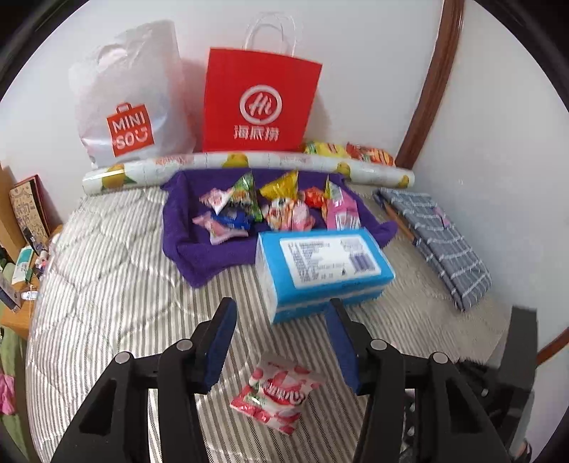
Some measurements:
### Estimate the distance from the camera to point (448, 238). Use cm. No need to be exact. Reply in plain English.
The camera's distance to point (448, 238) comes out to 42 cm.

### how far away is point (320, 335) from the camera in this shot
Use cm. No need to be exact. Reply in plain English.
From where the picture was taken, point (320, 335) is about 23 cm away.

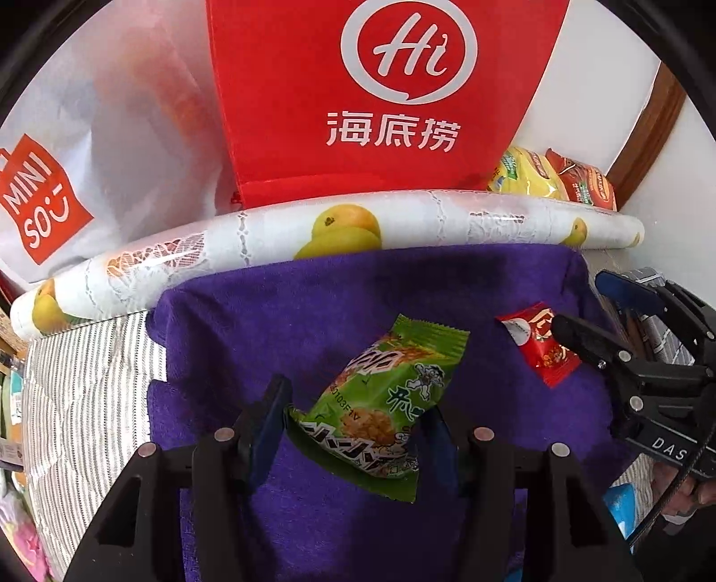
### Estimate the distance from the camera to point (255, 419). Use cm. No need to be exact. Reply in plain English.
The camera's distance to point (255, 419) comes out to 8 cm.

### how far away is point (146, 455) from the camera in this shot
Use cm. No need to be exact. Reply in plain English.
From where the picture was taken, point (146, 455) is about 6 cm away.

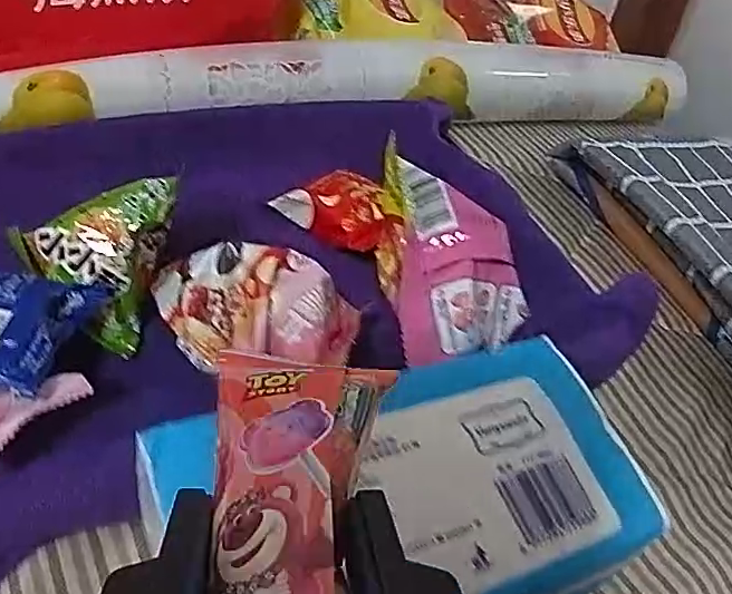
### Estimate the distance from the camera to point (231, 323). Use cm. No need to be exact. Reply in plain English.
The camera's distance to point (231, 323) comes out to 24 cm.

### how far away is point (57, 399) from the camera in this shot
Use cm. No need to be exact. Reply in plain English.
From where the picture was taken, point (57, 399) is about 21 cm away.

